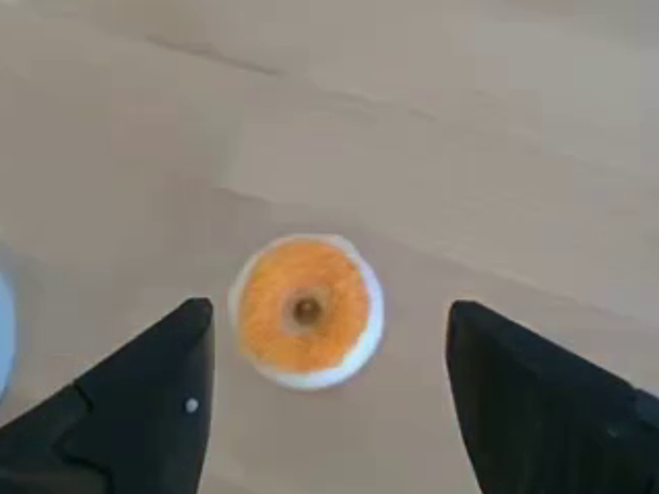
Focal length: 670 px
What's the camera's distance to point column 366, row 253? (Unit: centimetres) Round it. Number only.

22

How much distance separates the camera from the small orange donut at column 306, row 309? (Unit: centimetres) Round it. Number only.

21

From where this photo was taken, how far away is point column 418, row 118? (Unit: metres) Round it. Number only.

0.23

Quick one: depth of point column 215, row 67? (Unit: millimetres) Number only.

242

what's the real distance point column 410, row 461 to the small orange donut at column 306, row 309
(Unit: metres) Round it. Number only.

0.05

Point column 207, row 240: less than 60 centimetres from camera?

yep

